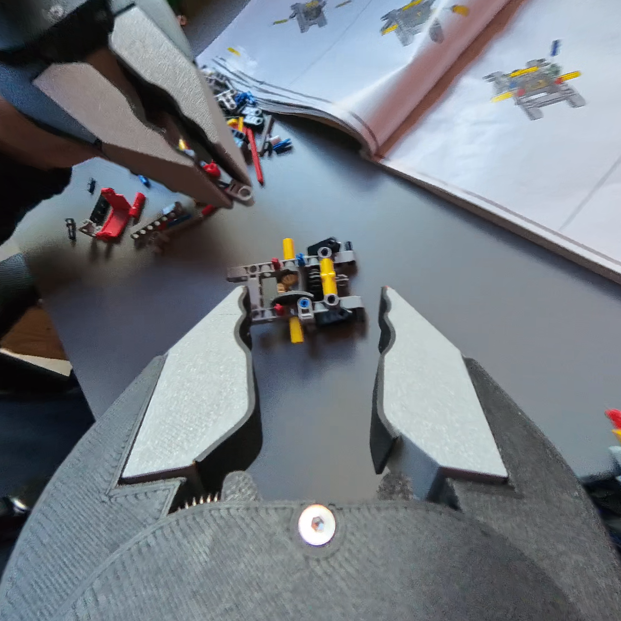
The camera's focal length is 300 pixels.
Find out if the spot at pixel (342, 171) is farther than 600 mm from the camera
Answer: No.
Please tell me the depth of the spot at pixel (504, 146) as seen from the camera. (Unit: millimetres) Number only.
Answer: 189
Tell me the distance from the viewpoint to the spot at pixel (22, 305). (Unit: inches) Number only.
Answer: 13
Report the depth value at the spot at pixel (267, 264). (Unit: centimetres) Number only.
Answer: 19
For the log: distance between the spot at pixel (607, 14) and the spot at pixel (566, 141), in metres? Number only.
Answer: 0.10
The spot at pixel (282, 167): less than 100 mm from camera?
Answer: No.
